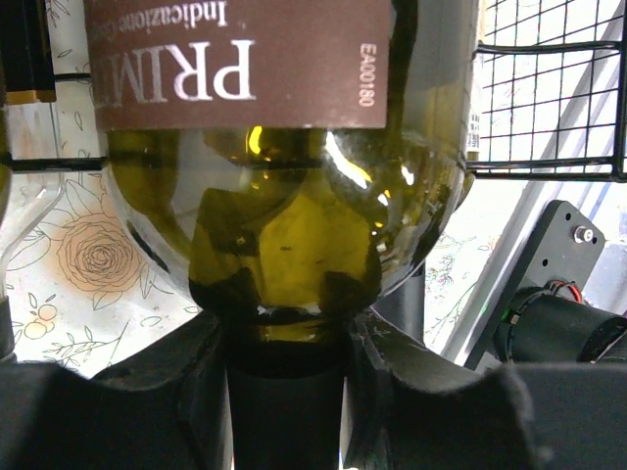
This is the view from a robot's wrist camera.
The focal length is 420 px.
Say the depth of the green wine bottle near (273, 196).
Its depth is about 66 millimetres.
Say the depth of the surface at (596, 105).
Its depth is about 338 millimetres.
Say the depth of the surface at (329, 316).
Its depth is about 82 millimetres.
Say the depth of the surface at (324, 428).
Its depth is about 95 millimetres.
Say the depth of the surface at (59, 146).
Its depth is about 193 millimetres.
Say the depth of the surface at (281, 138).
Its depth is about 62 millimetres.
